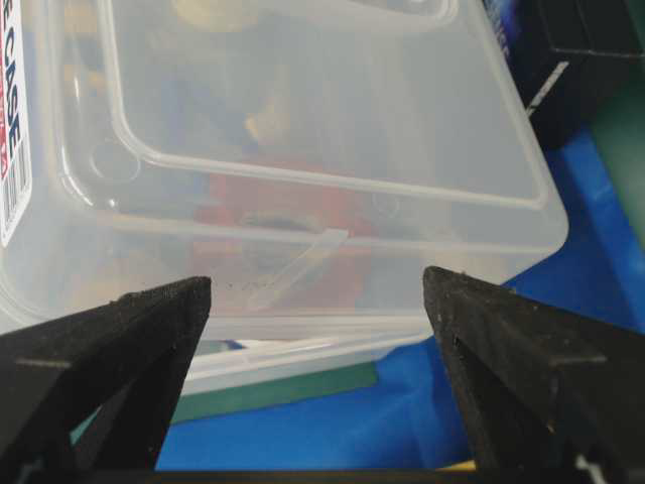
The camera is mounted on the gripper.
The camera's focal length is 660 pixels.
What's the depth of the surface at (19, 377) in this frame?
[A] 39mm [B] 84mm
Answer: B
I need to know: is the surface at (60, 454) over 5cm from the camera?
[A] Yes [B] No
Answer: A
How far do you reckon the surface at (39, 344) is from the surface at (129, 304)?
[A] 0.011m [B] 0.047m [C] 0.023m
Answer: C
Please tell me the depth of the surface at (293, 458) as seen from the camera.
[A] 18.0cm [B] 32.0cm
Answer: B
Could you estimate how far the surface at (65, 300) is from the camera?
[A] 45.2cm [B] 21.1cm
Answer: B
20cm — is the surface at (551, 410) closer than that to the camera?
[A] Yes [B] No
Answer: A
